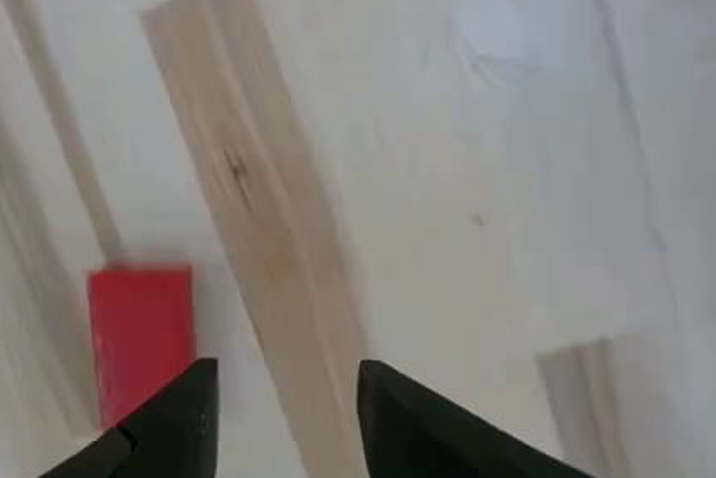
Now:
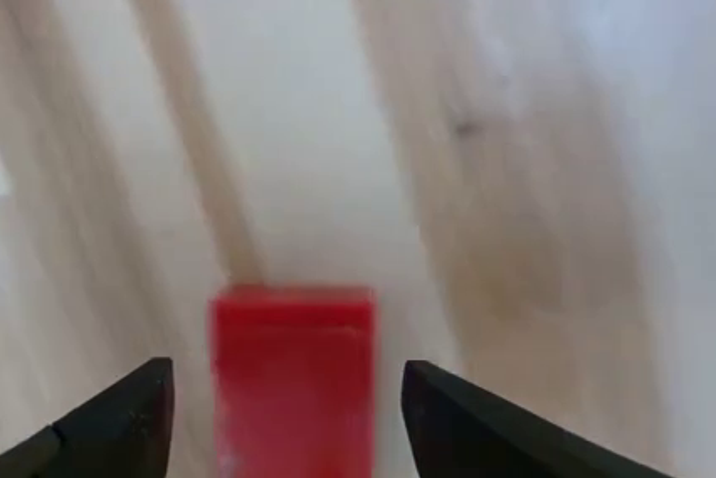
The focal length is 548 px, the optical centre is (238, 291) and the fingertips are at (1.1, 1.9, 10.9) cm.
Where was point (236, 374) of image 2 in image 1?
[102, 316]
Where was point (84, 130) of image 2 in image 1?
[13, 170]
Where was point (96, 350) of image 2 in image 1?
[26, 311]
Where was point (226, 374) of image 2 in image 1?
[96, 316]
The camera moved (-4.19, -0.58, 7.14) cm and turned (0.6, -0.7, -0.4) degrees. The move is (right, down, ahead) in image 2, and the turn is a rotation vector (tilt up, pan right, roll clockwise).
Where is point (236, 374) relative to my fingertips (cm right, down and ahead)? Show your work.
In image 1: (102, 316)
Lens distortion: small
With the camera's turn undone = (102, 316) rotated by (-0.6, 0.7, 0.4) degrees = (109, 321)
Parallax in x = 109 - 236 = -127 px
Pixels from centre = 109 - 238 = -129 px
Depth = (focal length * move right - pixels from centre * move ahead) / parallax = (548 * (-4.19) - (-129) * 7.14) / (-127) = (-2296.12 - (-921.06)) / (-127) = -1375.06 / (-127) = 10.8 cm
Right of the camera = (x - centre x) * depth / focal length = (236 - 238) * 10.8 / 548 = 0.0 cm
Down from the camera = (y - centre y) * depth / focal length = (374 - 291) * 10.8 / 548 = 1.6 cm
From the fingertips = (right, down, depth) - fingertips = (0.0, 1.6, 10.8) - (1.1, 1.9, 10.9) = (-1.1, -0.3, -0.1) cm
Would closing now pinch that exact spot? yes
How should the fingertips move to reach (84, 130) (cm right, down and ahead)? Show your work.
In image 1: (13, 170)
Lens distortion: small
With the camera's turn undone = (13, 170) rotated by (-0.6, 0.7, 0.4) degrees = (22, 175)
Parallax in x = 22 - 84 = -62 px
Pixels from centre = 22 - 238 = -216 px
Depth = (focal length * move right - pixels from centre * move ahead) / parallax = (548 * (-4.19) - (-216) * 7.14) / (-62) = (-2296.12 - (-1542.24)) / (-62) = -753.88 / (-62) = 12.2 cm
Right of the camera = (x - centre x) * depth / focal length = (84 - 238) * 12.2 / 548 = -3.4 cm
Down from the camera = (y - centre y) * depth / focal length = (130 - 291) * 12.2 / 548 = -3.6 cm
From the fingertips = (right, down, depth) - fingertips = (-3.4, -3.6, 12.2) - (1.1, 1.9, 10.9) = (-4.5, -5.5, 1.3) cm
Would closing now pinch that exact spot? no
